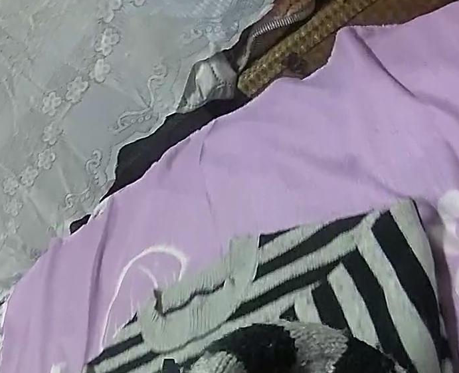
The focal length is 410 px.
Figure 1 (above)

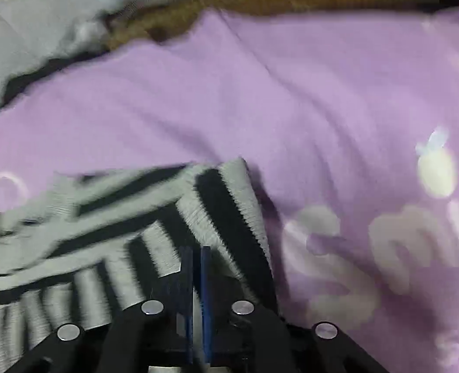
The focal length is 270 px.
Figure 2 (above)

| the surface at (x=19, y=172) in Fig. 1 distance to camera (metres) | 0.78 |
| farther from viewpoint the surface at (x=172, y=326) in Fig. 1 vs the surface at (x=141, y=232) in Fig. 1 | surface at (x=141, y=232) in Fig. 1 |
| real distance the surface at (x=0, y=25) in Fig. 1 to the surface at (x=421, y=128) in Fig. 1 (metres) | 0.67 |
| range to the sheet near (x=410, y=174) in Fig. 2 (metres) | 0.14 |
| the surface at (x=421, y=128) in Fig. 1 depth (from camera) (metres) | 0.25 |
